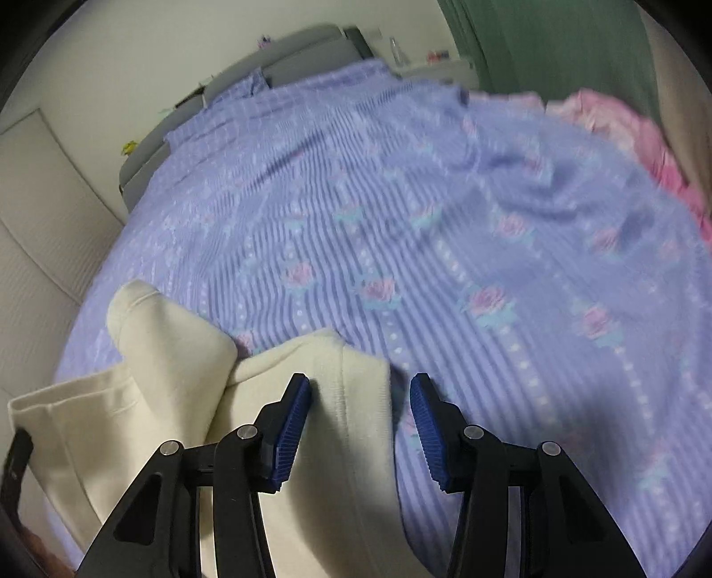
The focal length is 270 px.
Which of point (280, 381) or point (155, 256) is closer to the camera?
point (280, 381)

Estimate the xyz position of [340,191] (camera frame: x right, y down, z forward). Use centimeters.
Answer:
(-1.7, -10.8, 24.9)

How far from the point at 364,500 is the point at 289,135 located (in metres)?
0.556

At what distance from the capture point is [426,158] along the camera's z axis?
0.745 ft

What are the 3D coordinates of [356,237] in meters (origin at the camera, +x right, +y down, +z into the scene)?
(-0.001, -0.050, 0.200)

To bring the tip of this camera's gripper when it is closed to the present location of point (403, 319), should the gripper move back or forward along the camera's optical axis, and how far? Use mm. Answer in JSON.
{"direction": "forward", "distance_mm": 24}

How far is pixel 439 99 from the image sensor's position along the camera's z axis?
1.003ft

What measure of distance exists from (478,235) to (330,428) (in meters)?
0.145

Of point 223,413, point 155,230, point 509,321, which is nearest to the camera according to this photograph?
point 509,321

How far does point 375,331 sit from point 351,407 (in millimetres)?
45

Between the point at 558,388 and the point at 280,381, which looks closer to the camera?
the point at 558,388

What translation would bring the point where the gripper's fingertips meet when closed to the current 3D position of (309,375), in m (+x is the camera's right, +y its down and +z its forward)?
(-0.026, 0.000, 0.008)

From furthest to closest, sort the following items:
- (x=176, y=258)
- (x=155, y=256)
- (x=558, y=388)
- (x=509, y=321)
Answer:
(x=155, y=256)
(x=176, y=258)
(x=509, y=321)
(x=558, y=388)

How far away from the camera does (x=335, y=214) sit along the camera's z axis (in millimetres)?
229

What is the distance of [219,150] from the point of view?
82.7 cm

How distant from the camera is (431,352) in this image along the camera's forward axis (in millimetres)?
137

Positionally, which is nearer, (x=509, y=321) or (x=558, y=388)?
(x=558, y=388)

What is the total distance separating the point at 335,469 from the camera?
0.111m

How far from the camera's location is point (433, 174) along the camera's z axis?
0.210 metres

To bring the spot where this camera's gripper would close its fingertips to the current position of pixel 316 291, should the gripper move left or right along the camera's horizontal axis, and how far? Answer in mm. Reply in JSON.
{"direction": "left", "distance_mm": 29}

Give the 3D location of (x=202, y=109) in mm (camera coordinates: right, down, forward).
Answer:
(-925, -1157, 1116)

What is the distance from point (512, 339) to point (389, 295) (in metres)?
0.076

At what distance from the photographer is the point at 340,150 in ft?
1.008

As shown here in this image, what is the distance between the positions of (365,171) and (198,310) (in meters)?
0.215

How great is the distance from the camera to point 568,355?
106mm

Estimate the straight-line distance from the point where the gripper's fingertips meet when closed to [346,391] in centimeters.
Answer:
0.9

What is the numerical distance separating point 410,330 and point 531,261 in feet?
0.284
